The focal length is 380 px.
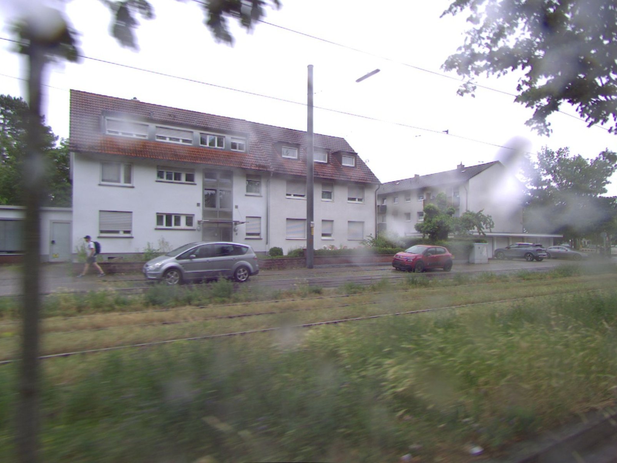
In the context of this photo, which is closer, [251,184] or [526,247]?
[251,184]

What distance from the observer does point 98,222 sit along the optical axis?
21.0 metres

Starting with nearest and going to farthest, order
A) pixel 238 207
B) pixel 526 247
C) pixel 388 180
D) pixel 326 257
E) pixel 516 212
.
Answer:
pixel 326 257 → pixel 238 207 → pixel 526 247 → pixel 516 212 → pixel 388 180

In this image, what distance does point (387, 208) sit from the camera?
59545 millimetres

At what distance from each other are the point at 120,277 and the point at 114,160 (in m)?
9.53

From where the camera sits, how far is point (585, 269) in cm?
2137

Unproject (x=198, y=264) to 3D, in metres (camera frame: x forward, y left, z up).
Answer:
(14.78, 4.36, -1.25)

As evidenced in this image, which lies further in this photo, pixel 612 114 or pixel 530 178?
pixel 530 178

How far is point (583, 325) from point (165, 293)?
28.3 ft

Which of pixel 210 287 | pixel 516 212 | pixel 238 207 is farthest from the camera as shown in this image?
pixel 516 212

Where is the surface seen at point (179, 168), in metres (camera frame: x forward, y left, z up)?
(23.58, 8.12, 3.78)

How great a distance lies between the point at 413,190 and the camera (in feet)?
181

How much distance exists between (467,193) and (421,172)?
557 inches

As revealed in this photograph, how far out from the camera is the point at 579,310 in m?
5.84

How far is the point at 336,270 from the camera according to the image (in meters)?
20.0

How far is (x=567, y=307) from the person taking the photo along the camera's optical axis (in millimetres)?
6802

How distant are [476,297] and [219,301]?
708cm

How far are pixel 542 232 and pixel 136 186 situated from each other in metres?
42.9

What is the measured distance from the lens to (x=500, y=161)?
51.1m

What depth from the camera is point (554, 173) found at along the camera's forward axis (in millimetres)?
49913

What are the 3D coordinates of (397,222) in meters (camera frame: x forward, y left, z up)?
(57.85, -13.23, 1.23)

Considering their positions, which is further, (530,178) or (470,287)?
(530,178)

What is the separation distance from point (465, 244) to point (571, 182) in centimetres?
2408
